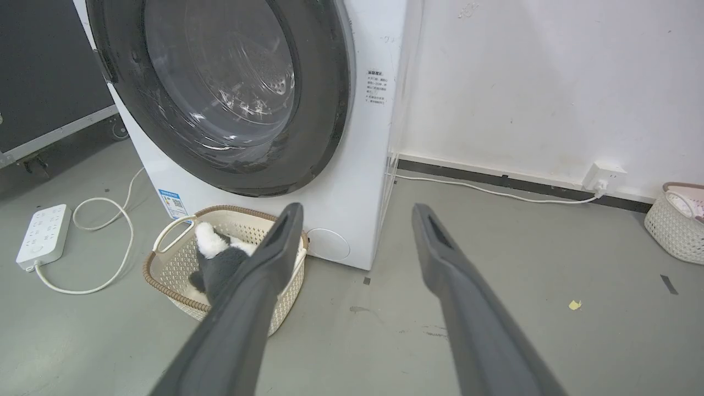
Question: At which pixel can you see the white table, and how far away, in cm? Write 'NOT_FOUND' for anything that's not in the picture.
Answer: NOT_FOUND

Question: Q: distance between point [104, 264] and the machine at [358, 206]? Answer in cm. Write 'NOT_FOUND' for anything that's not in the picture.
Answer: I get 70.1 cm.

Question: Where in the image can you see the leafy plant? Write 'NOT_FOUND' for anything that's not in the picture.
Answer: NOT_FOUND

